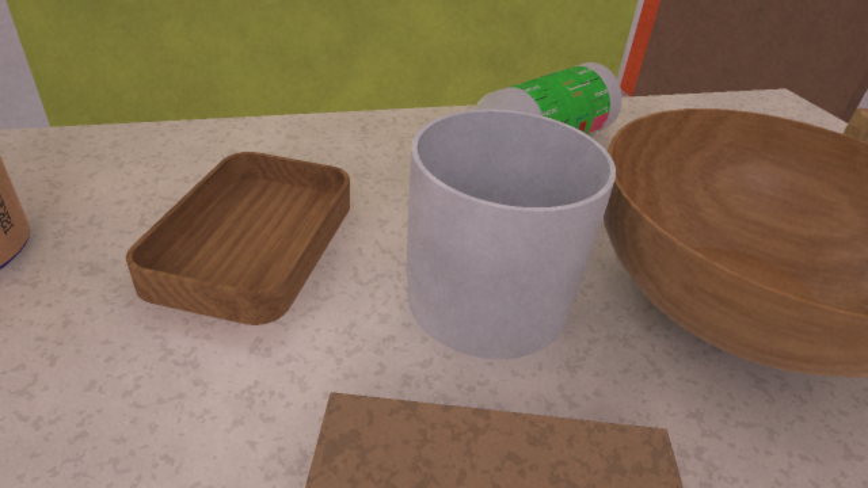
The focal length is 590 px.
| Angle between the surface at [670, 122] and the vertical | 2° |
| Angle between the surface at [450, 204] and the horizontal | 90° |
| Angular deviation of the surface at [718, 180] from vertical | 37° |
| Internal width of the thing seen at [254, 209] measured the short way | 0.073 meters |
